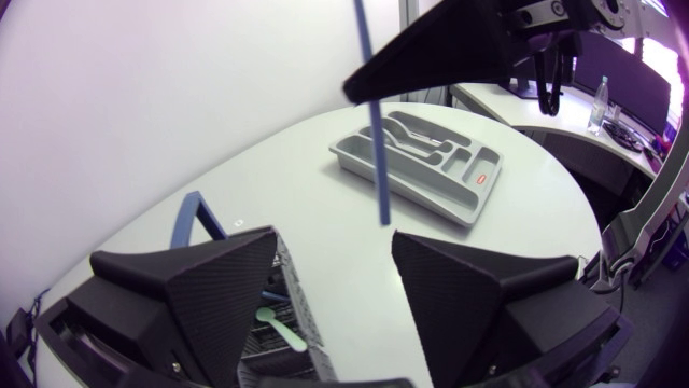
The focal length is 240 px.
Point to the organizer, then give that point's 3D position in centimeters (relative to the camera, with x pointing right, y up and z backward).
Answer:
[431, 178], at (20.6, -0.5, -49.1)

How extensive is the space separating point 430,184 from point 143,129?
70.2 cm

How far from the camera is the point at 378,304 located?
1.038ft

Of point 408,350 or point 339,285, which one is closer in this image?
point 408,350

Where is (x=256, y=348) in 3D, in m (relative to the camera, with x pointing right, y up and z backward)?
(-0.094, -0.210, -0.232)

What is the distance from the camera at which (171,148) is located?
55.2 centimetres

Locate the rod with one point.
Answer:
(379, 160)

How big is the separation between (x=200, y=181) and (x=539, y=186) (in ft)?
2.958

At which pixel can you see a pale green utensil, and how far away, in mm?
(291, 338), 191 mm

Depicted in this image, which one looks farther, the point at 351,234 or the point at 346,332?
the point at 351,234

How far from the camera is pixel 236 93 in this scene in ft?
2.096

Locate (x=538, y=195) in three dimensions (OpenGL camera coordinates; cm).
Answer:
(49.0, -4.7, -43.2)

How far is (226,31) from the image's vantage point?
53.5cm

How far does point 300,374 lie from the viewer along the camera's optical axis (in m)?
0.221

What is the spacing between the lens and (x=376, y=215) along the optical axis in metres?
0.460

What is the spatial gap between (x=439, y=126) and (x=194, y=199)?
2.008ft

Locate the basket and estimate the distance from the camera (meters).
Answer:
[285,274], 0.244 meters

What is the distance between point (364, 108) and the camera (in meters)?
0.877

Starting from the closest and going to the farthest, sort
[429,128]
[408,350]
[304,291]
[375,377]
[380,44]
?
[375,377], [408,350], [304,291], [429,128], [380,44]

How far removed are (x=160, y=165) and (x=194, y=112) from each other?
0.171 m

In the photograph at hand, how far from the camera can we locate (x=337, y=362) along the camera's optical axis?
0.823ft
